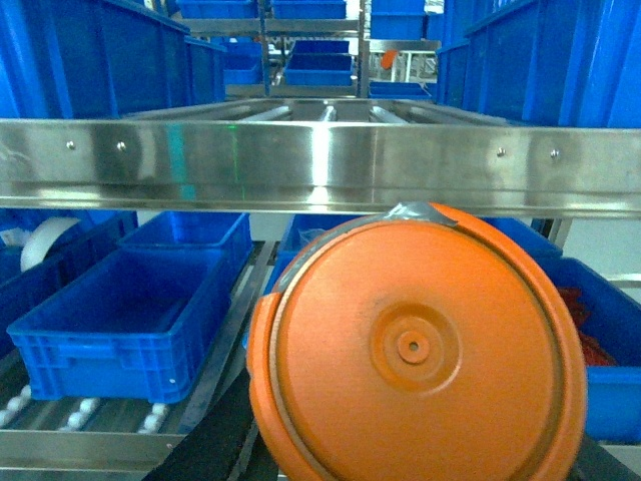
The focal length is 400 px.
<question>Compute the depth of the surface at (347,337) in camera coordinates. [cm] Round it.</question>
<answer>7cm</answer>
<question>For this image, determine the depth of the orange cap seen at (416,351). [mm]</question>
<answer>65mm</answer>
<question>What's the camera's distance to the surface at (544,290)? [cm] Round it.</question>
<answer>6cm</answer>
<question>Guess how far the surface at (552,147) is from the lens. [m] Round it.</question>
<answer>0.42m</answer>
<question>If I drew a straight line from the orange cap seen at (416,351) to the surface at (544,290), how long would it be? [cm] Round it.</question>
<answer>2cm</answer>
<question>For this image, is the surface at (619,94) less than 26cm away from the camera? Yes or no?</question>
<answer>no</answer>
